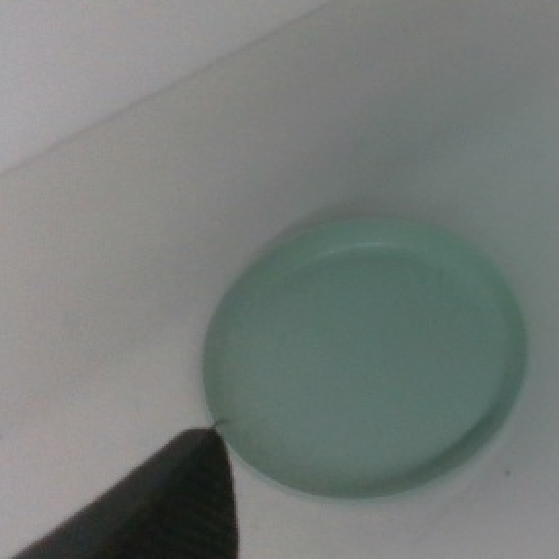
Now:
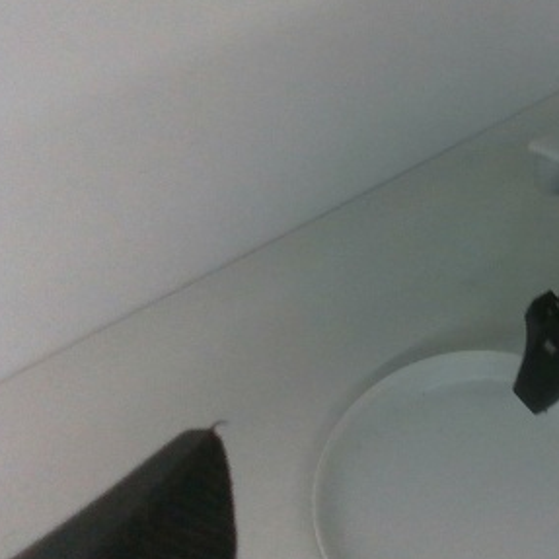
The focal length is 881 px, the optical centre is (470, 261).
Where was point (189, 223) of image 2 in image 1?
[47, 86]
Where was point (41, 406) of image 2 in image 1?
out of view
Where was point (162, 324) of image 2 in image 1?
[27, 197]
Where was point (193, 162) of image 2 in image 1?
[44, 17]
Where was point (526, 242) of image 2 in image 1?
[417, 102]
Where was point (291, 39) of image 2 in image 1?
out of view
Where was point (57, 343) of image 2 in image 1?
out of view
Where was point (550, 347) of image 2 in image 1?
moved
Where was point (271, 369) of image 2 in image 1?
[150, 240]
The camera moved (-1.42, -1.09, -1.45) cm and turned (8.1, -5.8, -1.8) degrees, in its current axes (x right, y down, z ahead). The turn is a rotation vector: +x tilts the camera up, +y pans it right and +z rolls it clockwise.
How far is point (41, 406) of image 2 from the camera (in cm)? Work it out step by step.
Match in image 1: out of view, so can't triangulate
Depth by eye ≈ 60.6 cm
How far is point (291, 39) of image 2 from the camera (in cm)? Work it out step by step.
Match in image 1: out of view, so can't triangulate
Depth by eye ≈ 63.3 cm
